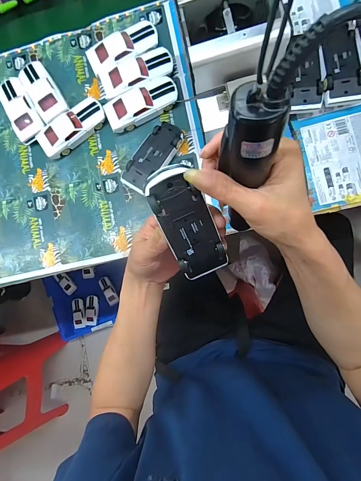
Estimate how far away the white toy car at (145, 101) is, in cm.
46.4
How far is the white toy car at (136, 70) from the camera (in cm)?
46.9
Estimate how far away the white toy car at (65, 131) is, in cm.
48.3
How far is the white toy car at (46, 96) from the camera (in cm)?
49.9
